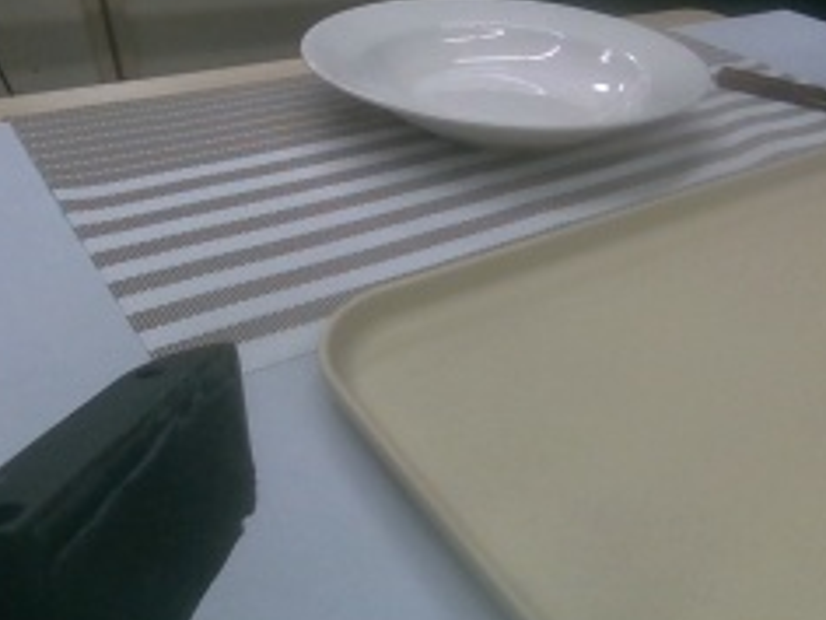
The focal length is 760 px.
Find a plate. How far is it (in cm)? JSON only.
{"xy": [516, 71], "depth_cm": 45.3}
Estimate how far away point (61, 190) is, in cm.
30.8
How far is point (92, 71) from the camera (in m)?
1.322
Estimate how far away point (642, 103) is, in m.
0.397
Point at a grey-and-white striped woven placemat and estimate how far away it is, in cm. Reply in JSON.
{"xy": [257, 197], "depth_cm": 31.9}
